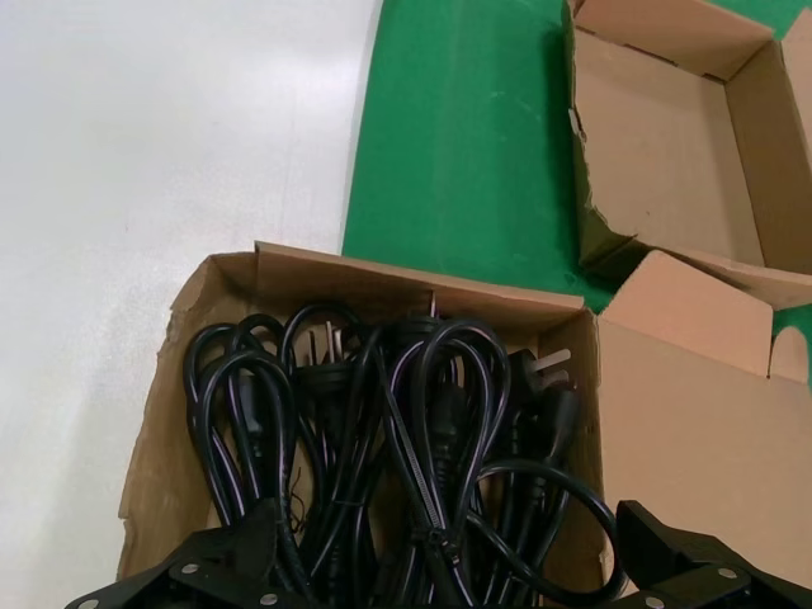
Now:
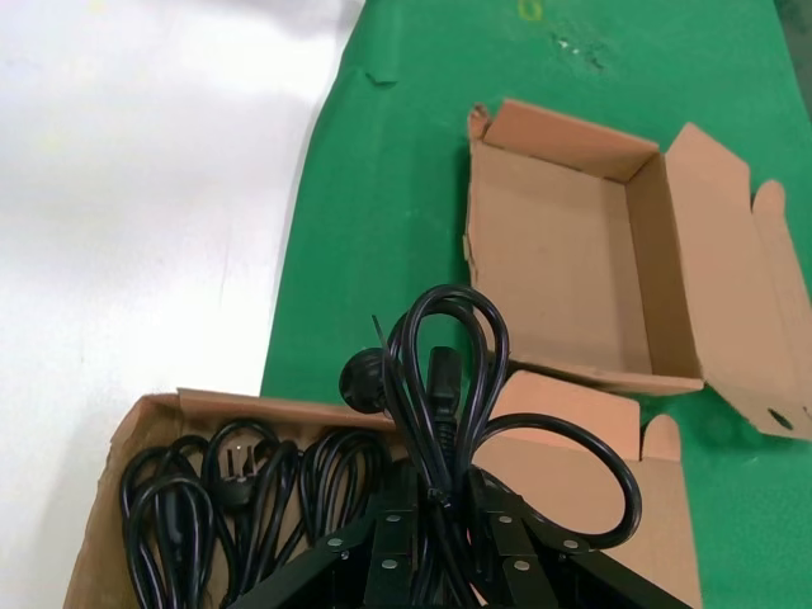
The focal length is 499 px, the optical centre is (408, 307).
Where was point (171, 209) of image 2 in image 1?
[226, 66]
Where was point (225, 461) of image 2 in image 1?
[306, 345]
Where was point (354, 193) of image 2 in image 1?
[434, 66]
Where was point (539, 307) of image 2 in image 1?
[644, 205]
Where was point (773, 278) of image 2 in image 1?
out of view
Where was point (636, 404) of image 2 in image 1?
[770, 308]
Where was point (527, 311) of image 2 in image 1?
[631, 208]
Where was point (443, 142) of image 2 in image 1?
[527, 22]
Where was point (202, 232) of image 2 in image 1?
[263, 94]
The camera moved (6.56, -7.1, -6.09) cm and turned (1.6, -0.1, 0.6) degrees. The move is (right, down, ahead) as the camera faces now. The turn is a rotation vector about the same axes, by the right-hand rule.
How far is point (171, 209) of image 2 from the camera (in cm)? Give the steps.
Match in image 1: (226, 66)
Lens distortion: small
Without the rotation = (226, 66) rotated by (-1.6, 0.1, -0.6) degrees = (227, 85)
Shift in y = 85 - 209 = -124 px
Pixels from centre = 85 - 307 = -222 px
Depth = (focal length * move down - pixels from centre * move ahead) / shift = (499 * (-7.1) - (-222) * (-6.09)) / (-124) = (-3542.9 - 1351.98) / (-124) = -4894.88 / (-124) = 39.5 cm
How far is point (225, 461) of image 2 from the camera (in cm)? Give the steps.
Match in image 1: (306, 345)
Lens distortion: small
Without the rotation = (306, 345) rotated by (-1.6, 0.1, -0.6) degrees = (307, 360)
Shift in y = 360 - 461 = -101 px
Pixels from centre = 360 - 307 = 53 px
Depth = (focal length * move down - pixels from centre * move ahead) / shift = (499 * (-7.1) - 53 * (-6.09)) / (-101) = (-3542.9 - (-322.77)) / (-101) = -3220.13 / (-101) = 31.9 cm
